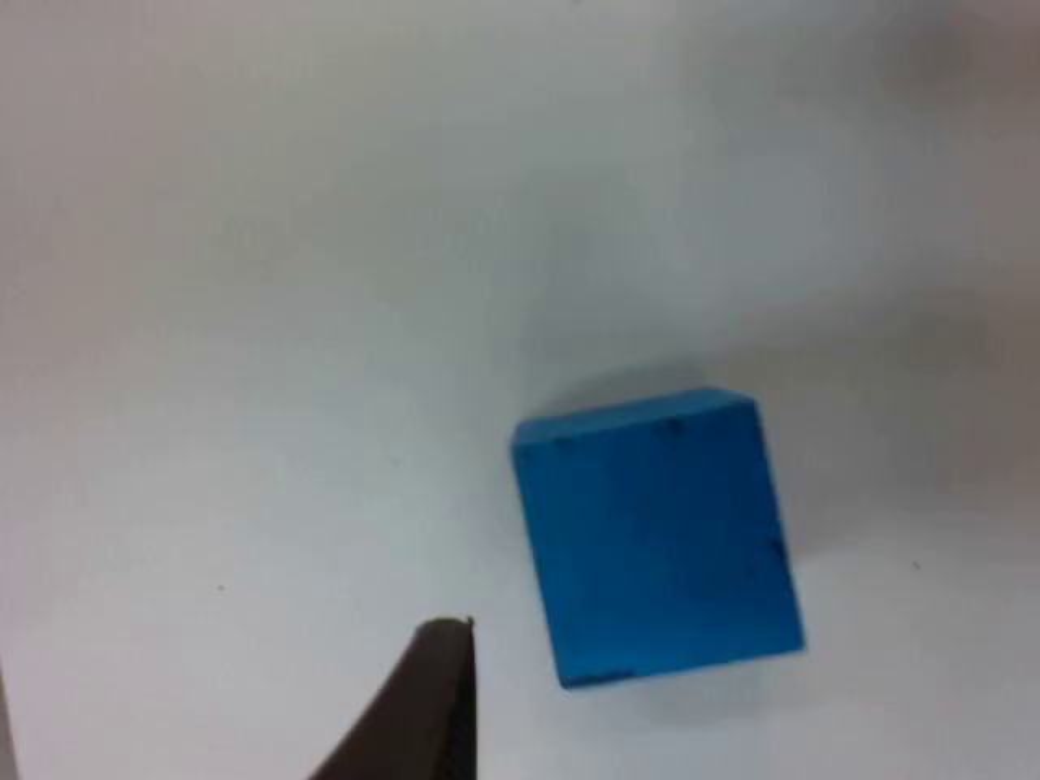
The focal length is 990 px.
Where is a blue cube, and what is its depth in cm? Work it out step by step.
Position in the image: (647, 496)
Opposite edges: (534, 561), (776, 512)
Apparent span = √((776 - 534)² + (561 - 512)²) = 247 px
Actual span ≈ 4.5 cm
Depth = focal length · actual span / apparent span = 990 · 4.5 / 247 = 18.0 cm
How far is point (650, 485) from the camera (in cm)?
18.2
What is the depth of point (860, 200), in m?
0.229
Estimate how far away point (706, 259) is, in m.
0.230
